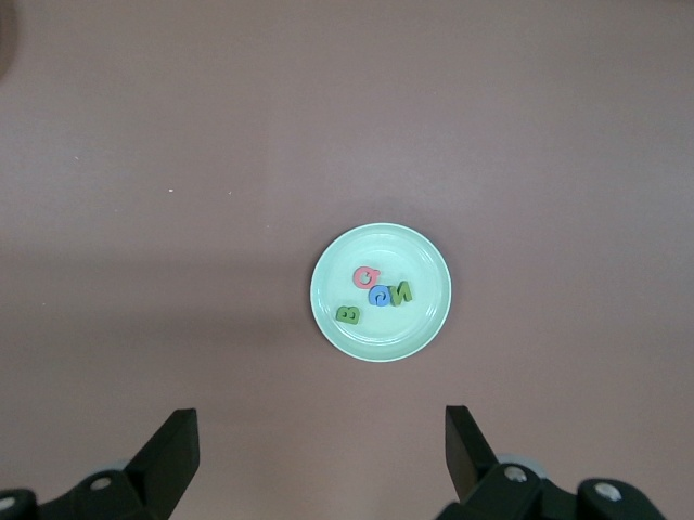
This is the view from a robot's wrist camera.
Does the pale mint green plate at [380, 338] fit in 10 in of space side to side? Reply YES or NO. YES.
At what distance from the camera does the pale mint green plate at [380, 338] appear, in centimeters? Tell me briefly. The pale mint green plate at [380, 338] lies at roughly 61.5 cm from the camera.
